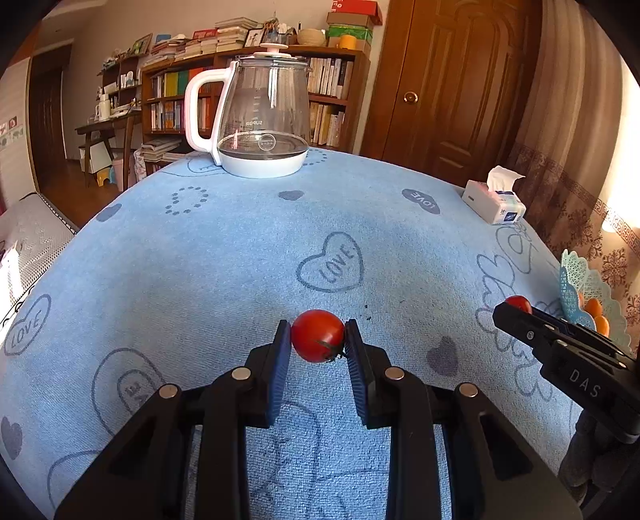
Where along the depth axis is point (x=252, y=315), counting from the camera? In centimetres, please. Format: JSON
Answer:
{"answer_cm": 16.9}
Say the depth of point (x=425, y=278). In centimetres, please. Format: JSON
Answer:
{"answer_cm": 22.9}
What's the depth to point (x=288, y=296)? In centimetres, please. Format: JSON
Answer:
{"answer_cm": 18.8}
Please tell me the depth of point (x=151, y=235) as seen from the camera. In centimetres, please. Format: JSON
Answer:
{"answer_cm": 20.5}
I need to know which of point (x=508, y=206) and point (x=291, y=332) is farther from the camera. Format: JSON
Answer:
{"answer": "point (x=508, y=206)"}
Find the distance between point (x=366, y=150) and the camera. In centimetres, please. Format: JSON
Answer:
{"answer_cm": 127.7}
